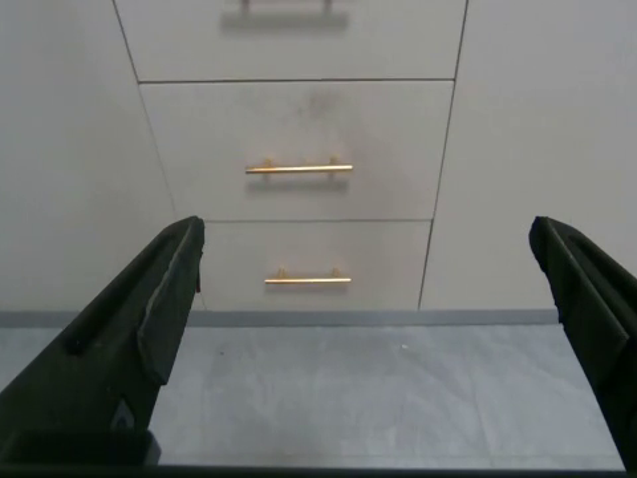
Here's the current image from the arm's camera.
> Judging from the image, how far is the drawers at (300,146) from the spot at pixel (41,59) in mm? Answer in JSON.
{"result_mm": 341}
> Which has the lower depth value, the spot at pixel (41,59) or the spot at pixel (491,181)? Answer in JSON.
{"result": "spot at pixel (41,59)"}
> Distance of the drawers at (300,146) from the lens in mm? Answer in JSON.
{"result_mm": 626}
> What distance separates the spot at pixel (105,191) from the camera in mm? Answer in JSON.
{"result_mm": 695}
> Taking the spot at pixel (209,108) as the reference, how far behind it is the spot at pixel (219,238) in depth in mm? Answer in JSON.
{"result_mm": 162}
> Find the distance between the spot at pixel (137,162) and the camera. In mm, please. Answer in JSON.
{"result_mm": 655}
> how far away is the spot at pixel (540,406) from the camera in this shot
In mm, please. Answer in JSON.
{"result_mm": 742}
